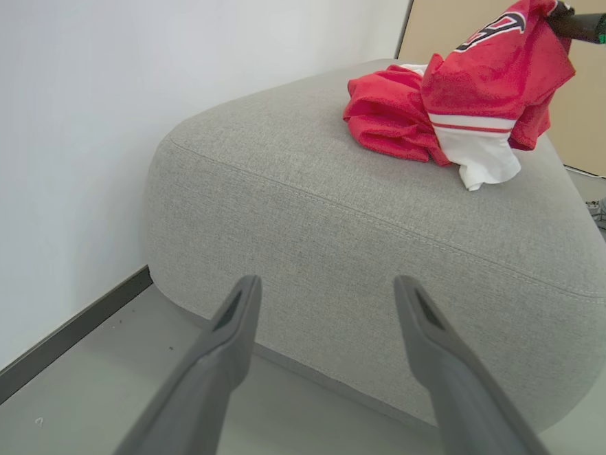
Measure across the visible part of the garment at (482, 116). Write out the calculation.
Actual size ≈ 12.8 cm
Edges: (452, 52), (511, 177)
Size in pixels = √((511 − 452)² + (177 − 52)²) = 138 px
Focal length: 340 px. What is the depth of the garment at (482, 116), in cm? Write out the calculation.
Distance = focal length × actual size / size in pixels = 340 × 12.8 / 138 = 31.5 cm
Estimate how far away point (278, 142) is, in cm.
35.4
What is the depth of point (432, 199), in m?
0.319
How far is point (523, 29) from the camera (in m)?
0.270
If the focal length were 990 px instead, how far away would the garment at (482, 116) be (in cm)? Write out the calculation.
Distance = focal length × actual size / size in pixels = 990 × 12.8 / 138 = 91.8 cm
